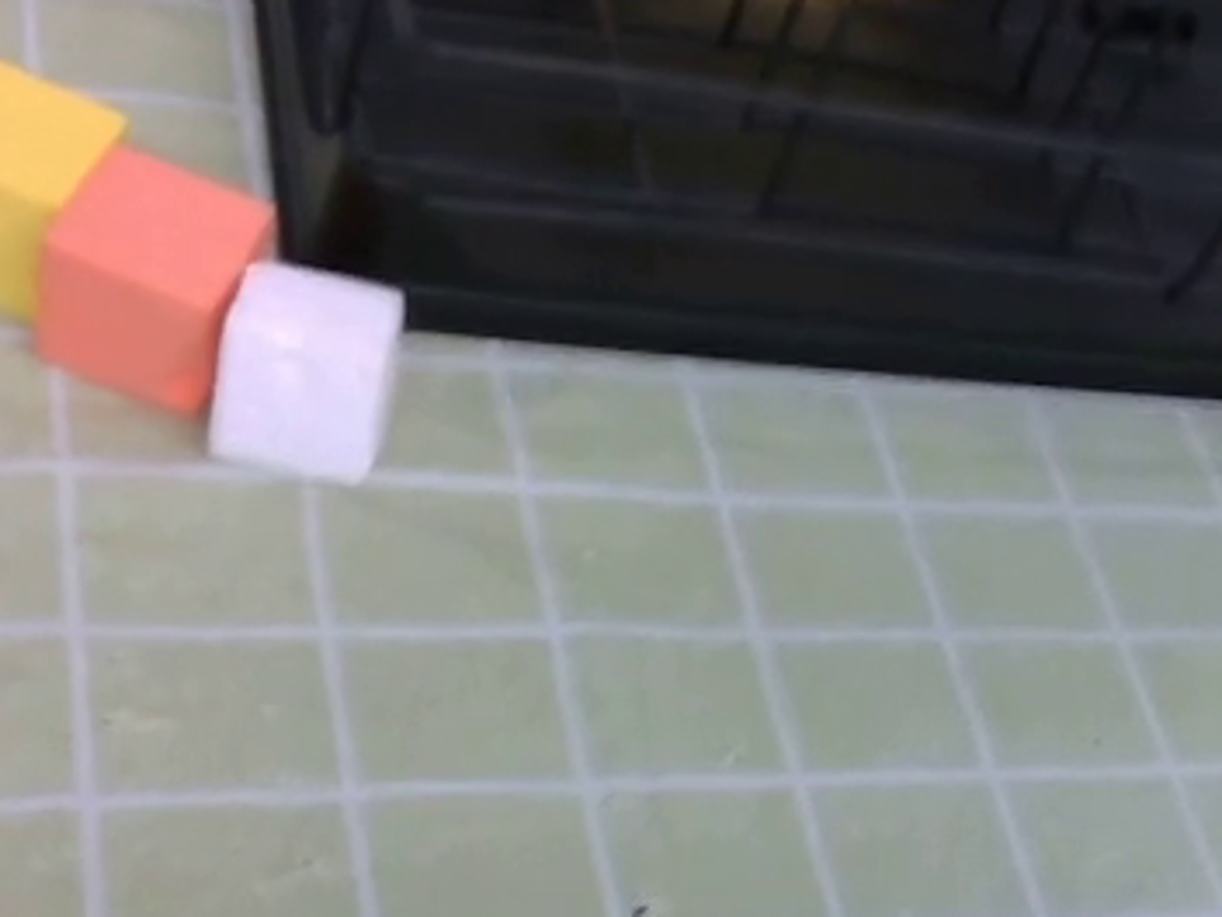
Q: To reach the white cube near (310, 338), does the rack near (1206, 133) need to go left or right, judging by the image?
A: left
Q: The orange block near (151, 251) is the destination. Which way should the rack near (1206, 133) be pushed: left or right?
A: left
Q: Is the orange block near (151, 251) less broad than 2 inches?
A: Yes
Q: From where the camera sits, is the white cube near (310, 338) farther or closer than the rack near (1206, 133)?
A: closer
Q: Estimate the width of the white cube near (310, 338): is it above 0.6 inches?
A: Yes
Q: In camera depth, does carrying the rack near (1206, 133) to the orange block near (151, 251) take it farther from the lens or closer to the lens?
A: closer
